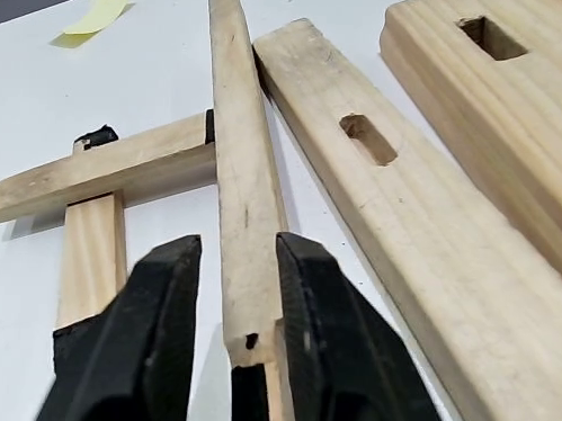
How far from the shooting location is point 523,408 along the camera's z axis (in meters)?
0.082

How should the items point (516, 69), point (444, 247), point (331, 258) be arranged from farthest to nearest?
point (516, 69) > point (444, 247) > point (331, 258)

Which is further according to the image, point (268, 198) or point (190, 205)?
point (190, 205)

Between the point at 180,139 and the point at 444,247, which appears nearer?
the point at 444,247

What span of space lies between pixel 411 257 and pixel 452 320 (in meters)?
0.022

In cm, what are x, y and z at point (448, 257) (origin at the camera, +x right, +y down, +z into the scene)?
(5.2, 1.5, 10.9)

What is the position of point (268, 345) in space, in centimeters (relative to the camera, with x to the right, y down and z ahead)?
(-0.3, 3.7, 9.0)

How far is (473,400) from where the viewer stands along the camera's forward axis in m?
0.089

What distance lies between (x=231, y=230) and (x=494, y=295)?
0.271 feet

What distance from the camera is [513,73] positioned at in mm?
150

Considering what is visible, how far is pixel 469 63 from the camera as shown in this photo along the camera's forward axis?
16.0 centimetres

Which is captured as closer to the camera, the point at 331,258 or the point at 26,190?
the point at 331,258

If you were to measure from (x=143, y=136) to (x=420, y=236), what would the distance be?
142 millimetres

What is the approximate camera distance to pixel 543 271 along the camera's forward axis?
103 mm

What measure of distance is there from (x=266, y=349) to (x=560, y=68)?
6.27 inches

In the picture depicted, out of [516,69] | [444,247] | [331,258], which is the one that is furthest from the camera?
[516,69]

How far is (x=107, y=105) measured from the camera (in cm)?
24.2

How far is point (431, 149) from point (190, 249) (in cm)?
10.4

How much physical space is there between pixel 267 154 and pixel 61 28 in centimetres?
35.4

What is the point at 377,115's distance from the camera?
15.6 cm

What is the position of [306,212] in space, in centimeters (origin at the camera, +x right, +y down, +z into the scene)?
(1.2, 0.1, 15.5)

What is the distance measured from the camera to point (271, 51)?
0.674 ft

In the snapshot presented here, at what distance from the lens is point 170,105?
0.732 ft
